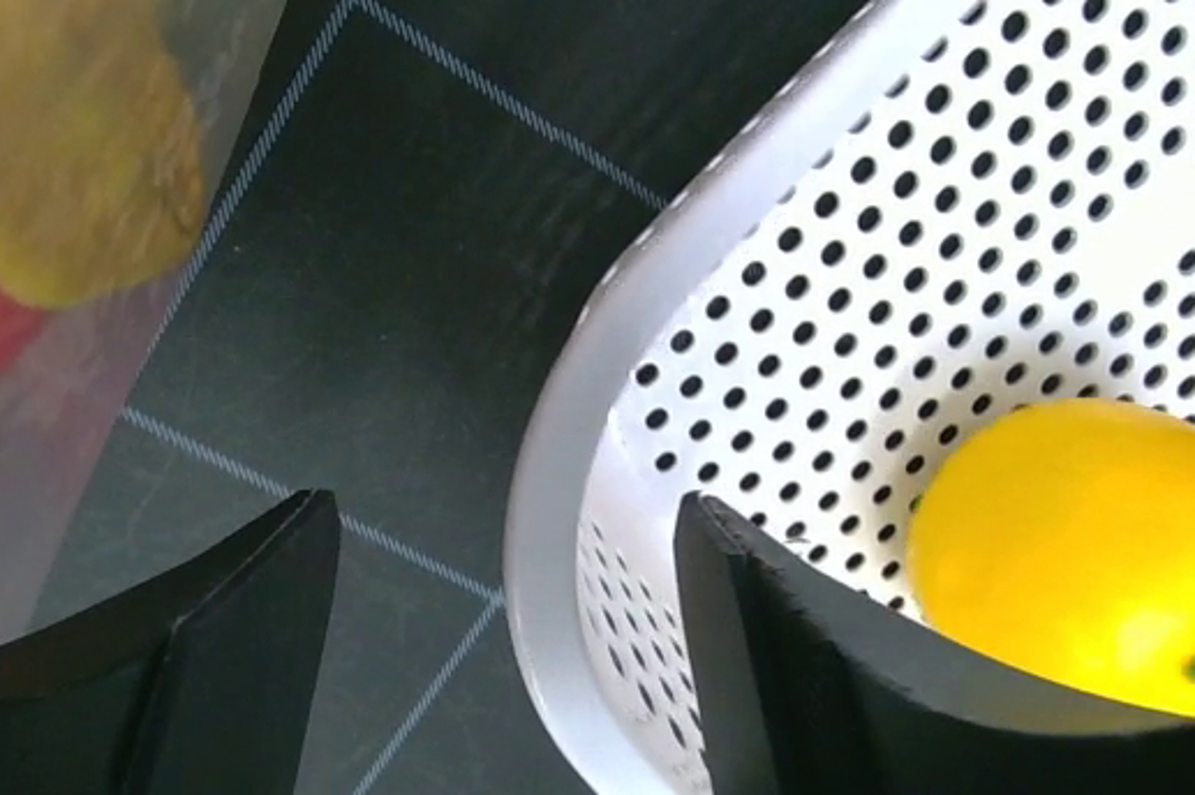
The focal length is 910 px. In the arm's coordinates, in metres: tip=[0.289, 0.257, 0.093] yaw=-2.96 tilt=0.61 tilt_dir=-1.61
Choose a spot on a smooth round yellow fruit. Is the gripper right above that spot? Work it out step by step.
Smooth round yellow fruit: at (1085, 537)
Spot straight below the gripper: (502, 505)
Gap right in the picture: about 0.129 m
Gap up in the picture: about -0.023 m
Picture right, in the arm's axes = (cos(yaw), sin(yaw)) = (cos(-2.96), sin(-2.96)) = (-0.984, -0.181)
Picture up, in the arm's axes = (-sin(yaw), cos(yaw)) = (0.181, -0.984)
Move = gap right * picture right + gap up * picture up = 0.129 * (-0.984, -0.181) + (-0.023) * (0.181, -0.984) = (-0.131, -0.001) m
Target = tip + move = (0.289, 0.257) + (-0.131, -0.001) = (0.158, 0.256) m
Length of the move = sqrt((-0.131)^2 + (-0.001)^2) = 0.131 m
Lined up (within 0.02 m)? 0.131 >= 0.02, so no
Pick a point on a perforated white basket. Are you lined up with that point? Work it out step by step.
Perforated white basket: at (863, 190)
Spot straight below the gripper: (502, 505)
Gap right in the picture: about 0.098 m
Gap up in the picture: about 0.047 m
Picture right, in the arm's axes = (cos(yaw), sin(yaw)) = (cos(-2.96), sin(-2.96)) = (-0.984, -0.181)
Picture up, in the arm's axes = (-sin(yaw), cos(yaw)) = (0.181, -0.984)
Move = gap right * picture right + gap up * picture up = 0.098 * (-0.984, -0.181) + 0.047 * (0.181, -0.984) = (-0.088, -0.064) m
Target = tip + move = (0.289, 0.257) + (-0.088, -0.064) = (0.201, 0.193) m
Length of the move = sqrt((-0.088)^2 + (-0.064)^2) = 0.109 m
Lined up (within 0.02 m)? 0.109 >= 0.02, so no
